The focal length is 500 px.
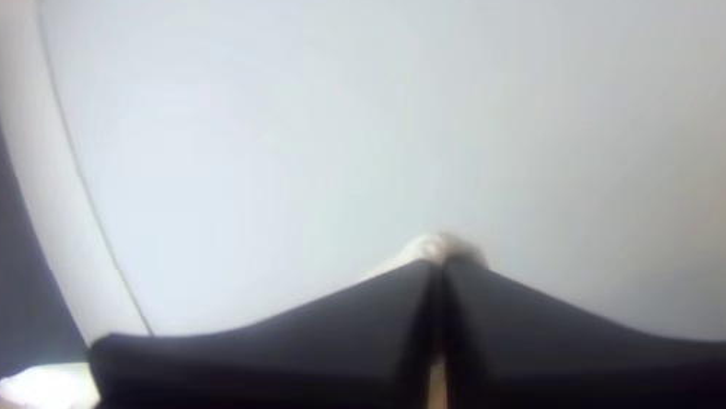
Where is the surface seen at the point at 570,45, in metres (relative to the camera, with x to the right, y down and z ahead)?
(0.293, -0.224, 0.639)

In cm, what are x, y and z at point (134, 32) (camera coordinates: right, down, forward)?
(-53.8, -36.7, 100.7)

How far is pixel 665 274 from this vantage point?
2.227 feet

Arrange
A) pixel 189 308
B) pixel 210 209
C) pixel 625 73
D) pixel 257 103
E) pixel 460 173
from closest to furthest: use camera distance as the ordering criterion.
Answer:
pixel 625 73
pixel 460 173
pixel 257 103
pixel 210 209
pixel 189 308

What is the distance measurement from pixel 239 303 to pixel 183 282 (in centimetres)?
18.5

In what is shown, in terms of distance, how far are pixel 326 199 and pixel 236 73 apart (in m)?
0.29

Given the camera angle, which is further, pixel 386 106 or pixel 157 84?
pixel 157 84

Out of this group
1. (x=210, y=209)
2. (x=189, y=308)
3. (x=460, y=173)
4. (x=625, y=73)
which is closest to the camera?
(x=625, y=73)

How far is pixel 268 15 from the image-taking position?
83.5cm

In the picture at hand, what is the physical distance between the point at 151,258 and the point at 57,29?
0.69 metres

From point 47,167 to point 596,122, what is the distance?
1.55 m

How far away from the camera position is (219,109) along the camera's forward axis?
0.95 m

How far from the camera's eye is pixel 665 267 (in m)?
0.68

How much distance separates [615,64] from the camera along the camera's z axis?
619 millimetres

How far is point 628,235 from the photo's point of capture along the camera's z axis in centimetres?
68.7

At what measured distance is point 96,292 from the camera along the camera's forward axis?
1.46 m

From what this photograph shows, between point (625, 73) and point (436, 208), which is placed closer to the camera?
point (625, 73)

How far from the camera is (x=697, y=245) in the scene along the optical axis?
642 millimetres

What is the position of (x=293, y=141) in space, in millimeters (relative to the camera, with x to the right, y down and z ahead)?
(-127, -112, 893)

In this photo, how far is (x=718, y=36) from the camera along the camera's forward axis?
53.8 centimetres

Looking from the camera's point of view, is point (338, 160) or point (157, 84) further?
point (157, 84)

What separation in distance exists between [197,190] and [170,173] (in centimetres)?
9.1

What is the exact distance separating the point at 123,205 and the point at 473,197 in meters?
0.91
